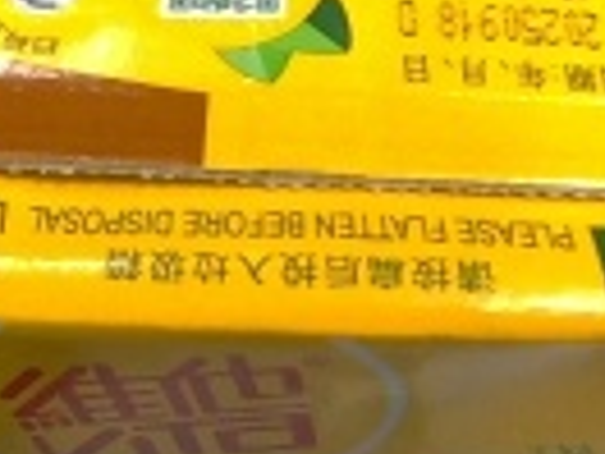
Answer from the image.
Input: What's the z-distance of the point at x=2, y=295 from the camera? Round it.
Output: 2 in
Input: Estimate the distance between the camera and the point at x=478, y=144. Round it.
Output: 3 in
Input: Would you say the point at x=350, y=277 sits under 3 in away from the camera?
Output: yes
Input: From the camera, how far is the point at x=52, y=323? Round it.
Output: 2 in
